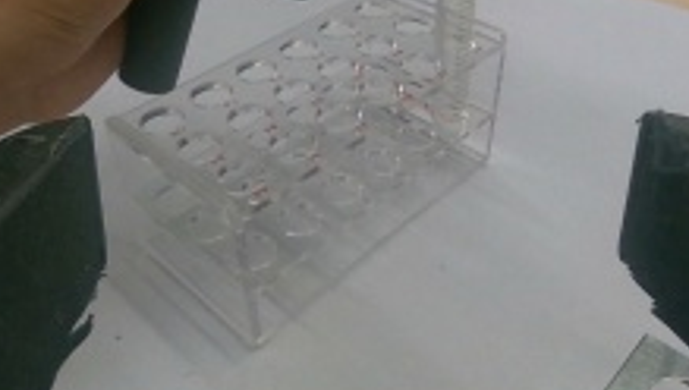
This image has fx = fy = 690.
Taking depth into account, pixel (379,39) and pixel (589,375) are 16.2 cm apart.
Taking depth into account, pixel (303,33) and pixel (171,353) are 15.1 cm apart.
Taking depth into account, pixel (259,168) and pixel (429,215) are 10.3 cm apart.
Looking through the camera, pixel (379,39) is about 30.5 cm away.
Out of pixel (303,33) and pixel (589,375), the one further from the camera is pixel (303,33).
